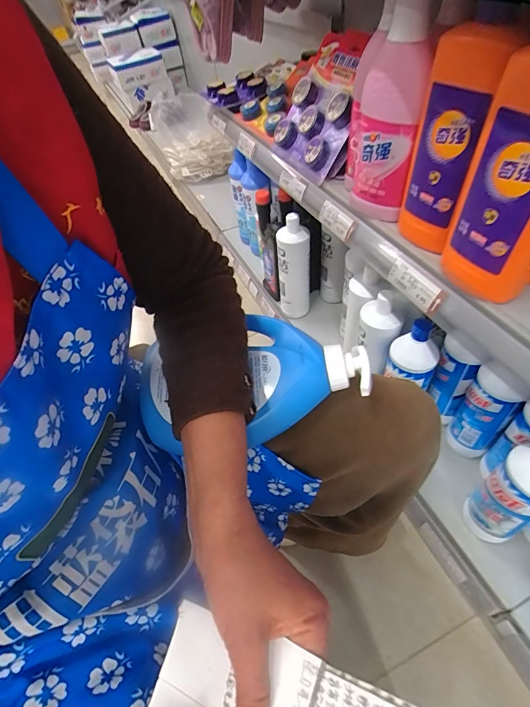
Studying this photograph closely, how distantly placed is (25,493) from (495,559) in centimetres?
67.1

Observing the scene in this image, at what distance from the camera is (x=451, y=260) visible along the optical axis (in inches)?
17.81

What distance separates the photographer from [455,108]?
1.328 feet

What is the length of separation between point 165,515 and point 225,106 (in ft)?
3.01

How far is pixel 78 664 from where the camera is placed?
0.26m

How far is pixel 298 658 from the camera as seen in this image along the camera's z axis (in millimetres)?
215

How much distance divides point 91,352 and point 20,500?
0.09 meters

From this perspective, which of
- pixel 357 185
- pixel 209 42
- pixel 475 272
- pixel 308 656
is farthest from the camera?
pixel 209 42

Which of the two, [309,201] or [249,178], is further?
[249,178]

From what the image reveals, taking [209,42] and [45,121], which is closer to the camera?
[45,121]

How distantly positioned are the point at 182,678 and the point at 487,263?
460mm

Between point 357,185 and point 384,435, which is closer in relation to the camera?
point 384,435

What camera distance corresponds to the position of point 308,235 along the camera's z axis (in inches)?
32.57

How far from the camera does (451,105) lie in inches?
15.96

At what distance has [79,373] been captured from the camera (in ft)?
0.75

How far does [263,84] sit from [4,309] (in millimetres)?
987

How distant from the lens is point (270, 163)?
2.549ft

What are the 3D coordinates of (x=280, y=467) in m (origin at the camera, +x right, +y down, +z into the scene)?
(0.016, 0.115, 0.370)

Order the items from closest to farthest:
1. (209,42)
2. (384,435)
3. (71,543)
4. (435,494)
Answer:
(71,543)
(384,435)
(435,494)
(209,42)

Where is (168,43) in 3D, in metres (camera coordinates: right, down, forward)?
(-0.572, -1.835, 2.182)

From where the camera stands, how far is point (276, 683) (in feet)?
0.70

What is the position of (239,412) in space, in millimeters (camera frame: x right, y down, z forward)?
(-20, 45, 281)

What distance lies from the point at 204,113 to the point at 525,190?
1.35 m
